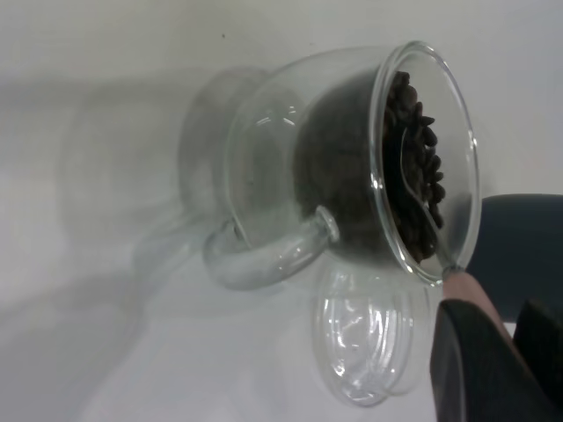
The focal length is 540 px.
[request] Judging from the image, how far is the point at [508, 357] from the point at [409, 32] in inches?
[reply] 12.4 in
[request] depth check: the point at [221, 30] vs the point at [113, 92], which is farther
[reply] the point at [221, 30]
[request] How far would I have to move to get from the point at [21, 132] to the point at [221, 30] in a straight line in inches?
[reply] 4.0 in
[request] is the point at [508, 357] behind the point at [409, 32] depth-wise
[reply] no
